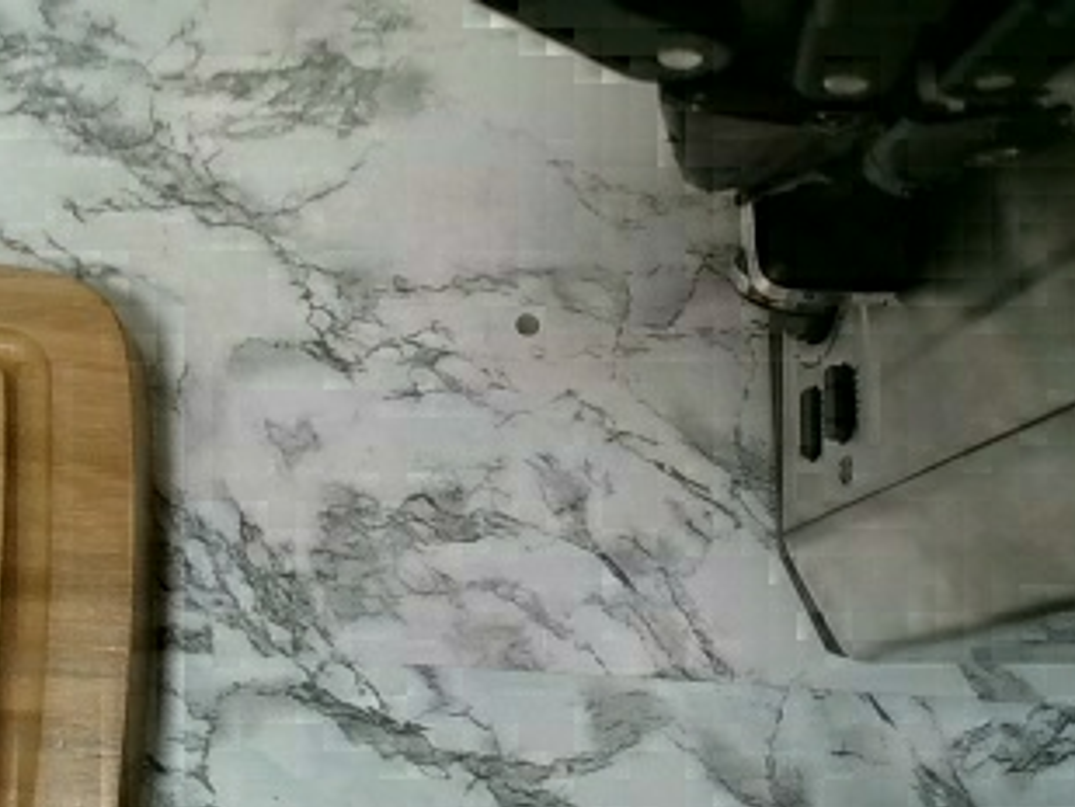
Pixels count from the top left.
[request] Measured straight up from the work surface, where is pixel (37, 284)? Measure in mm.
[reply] Approx. 20 millimeters
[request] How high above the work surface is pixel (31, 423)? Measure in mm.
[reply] Approx. 18 millimeters
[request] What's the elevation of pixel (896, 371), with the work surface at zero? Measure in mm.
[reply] Approx. 84 millimeters
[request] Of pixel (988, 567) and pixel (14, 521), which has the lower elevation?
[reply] Pixel (14, 521)
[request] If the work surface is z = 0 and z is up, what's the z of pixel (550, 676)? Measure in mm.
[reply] Approx. 0 millimeters
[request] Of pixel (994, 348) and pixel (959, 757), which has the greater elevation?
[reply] Pixel (994, 348)
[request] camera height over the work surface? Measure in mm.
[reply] Approx. 258 millimeters
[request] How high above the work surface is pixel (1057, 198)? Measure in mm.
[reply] Approx. 135 millimeters
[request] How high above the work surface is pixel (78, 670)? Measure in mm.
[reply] Approx. 19 millimeters
